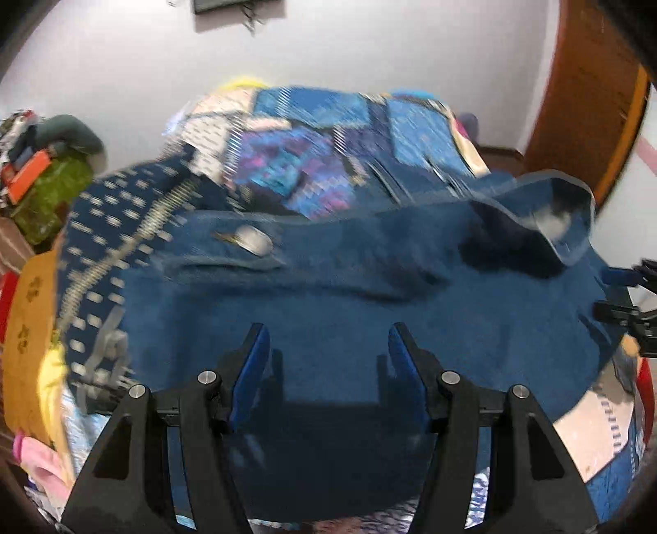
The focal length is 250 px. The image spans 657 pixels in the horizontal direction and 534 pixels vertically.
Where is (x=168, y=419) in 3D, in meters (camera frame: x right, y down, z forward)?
(-0.051, 0.049, 0.057)

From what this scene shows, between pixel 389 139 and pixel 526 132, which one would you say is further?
pixel 526 132

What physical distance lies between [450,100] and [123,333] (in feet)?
5.77

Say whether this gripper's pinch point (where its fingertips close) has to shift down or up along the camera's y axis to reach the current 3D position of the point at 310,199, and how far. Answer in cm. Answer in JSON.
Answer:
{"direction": "up", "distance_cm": 10.6}

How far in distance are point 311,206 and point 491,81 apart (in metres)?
1.79

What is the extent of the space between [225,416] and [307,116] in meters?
0.52

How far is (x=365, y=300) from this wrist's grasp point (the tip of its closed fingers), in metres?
0.04

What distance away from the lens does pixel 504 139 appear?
1.49 metres

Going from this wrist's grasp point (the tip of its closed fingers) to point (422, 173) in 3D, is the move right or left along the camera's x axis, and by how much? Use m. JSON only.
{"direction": "right", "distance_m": 0.088}

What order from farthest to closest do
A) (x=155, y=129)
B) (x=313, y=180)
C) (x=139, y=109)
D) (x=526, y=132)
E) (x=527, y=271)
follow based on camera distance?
(x=526, y=132), (x=155, y=129), (x=139, y=109), (x=313, y=180), (x=527, y=271)

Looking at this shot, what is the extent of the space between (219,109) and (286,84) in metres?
0.82

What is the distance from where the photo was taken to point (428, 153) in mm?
479

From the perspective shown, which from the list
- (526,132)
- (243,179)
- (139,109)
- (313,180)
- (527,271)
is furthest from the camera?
(526,132)

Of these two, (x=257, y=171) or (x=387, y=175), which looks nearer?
(x=387, y=175)

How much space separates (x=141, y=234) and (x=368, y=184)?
217 millimetres

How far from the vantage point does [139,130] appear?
34.80 inches

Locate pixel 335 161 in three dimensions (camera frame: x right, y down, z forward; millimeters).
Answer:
(9, -137, 315)

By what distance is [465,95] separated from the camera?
3.818ft

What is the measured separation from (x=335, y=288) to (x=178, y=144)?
0.39 m

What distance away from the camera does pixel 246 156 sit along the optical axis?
1.198 ft

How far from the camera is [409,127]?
482mm

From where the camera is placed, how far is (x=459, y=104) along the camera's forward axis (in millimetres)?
1221

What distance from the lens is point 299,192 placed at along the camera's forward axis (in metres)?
0.28

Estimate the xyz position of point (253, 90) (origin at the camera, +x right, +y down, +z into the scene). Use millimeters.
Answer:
(-166, -385, 443)

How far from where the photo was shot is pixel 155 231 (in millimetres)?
192

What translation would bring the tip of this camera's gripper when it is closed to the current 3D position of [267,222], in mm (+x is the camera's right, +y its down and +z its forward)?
(-39, -62, 27)

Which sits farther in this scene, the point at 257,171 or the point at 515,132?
the point at 515,132
